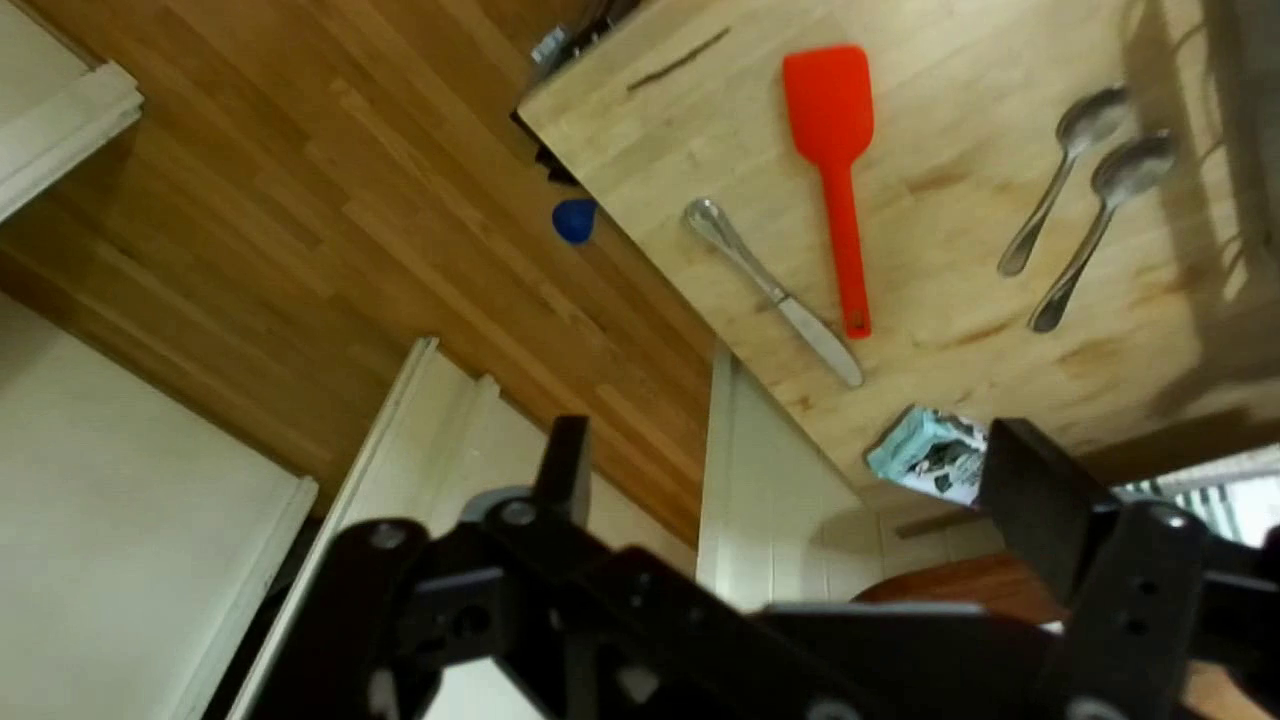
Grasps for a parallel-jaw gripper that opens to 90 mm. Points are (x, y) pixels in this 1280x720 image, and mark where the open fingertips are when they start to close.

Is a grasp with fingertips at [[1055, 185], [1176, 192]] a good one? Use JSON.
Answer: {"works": false, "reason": "slips"}

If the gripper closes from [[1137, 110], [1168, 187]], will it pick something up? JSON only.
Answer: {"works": true}

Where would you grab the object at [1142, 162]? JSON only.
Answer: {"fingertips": [[1086, 164], [1176, 164]]}

